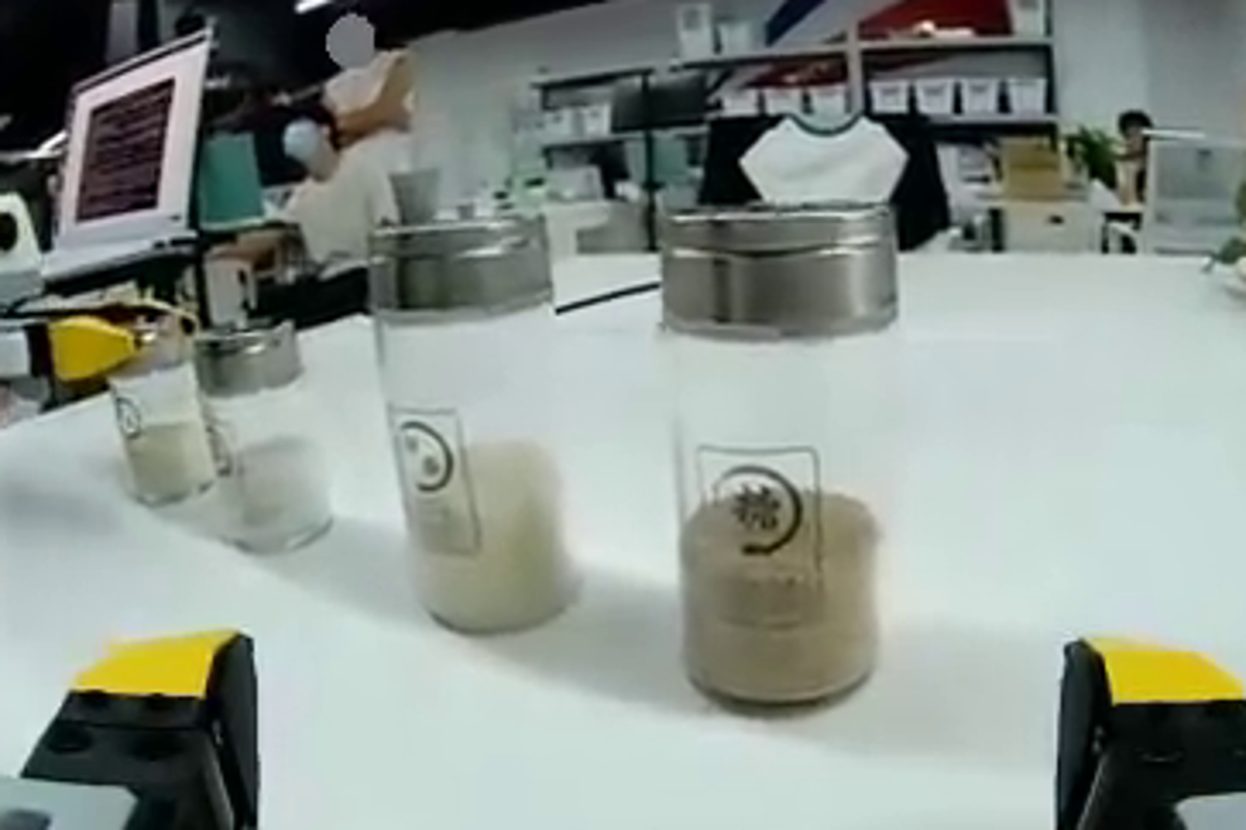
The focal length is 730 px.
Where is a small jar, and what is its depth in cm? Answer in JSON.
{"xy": [777, 296], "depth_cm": 13.8}
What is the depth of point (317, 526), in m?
0.26
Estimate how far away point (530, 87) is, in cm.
543.0
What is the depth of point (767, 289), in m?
0.14
